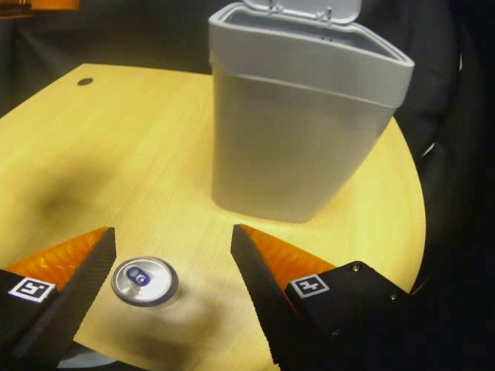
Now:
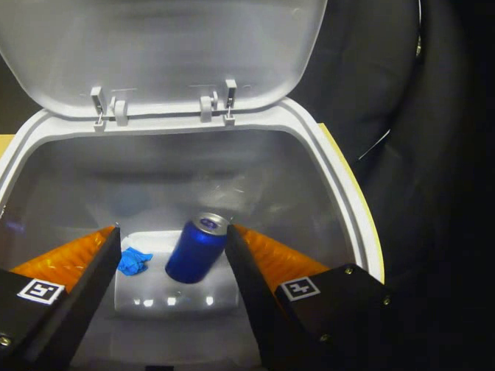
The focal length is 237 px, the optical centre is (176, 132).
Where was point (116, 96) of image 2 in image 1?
[279, 3]
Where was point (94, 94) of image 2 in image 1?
out of view
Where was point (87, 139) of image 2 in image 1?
[261, 19]
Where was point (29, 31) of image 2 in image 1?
out of view
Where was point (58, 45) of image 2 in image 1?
out of view
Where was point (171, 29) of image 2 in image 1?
out of view
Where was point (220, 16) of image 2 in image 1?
out of view
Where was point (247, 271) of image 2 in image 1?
on the gripper
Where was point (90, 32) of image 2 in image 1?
out of view
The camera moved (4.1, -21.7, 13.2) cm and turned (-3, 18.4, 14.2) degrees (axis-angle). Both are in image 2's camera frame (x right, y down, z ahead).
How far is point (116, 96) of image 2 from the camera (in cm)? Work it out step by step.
Match in image 1: (279, 3)
Lens distortion: too large to triangulate
Depth ≈ 15.0 cm
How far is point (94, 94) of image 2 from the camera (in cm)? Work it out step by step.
Match in image 1: out of view, so can't triangulate
Depth ≈ 14.2 cm
